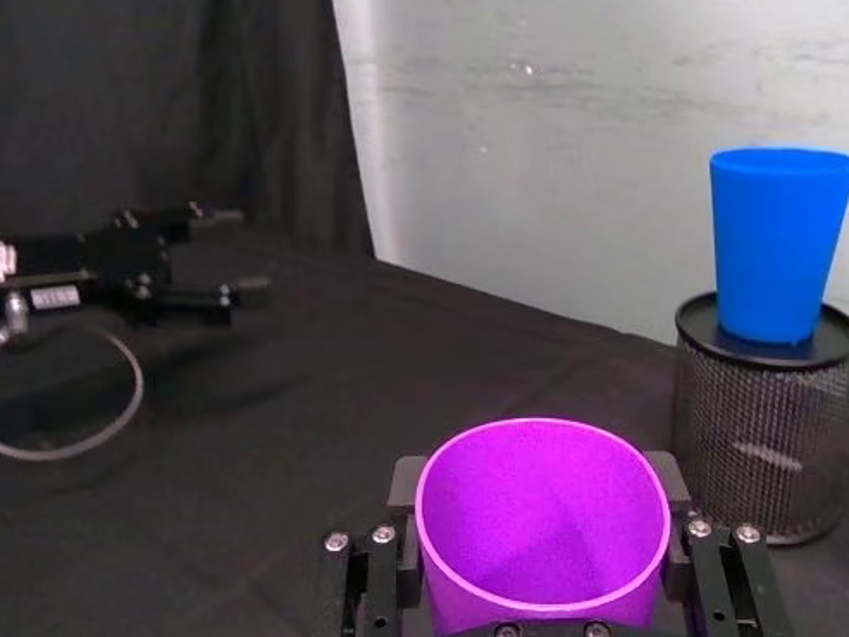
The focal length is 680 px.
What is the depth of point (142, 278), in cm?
37.7
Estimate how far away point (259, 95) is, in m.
0.972
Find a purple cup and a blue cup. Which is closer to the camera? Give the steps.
Purple cup: at (543, 515), depth ≈ 16.7 cm
Blue cup: at (780, 197), depth ≈ 28.2 cm
Depths: 16.7 < 28.2
Answer: purple cup
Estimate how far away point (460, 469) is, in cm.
16.0
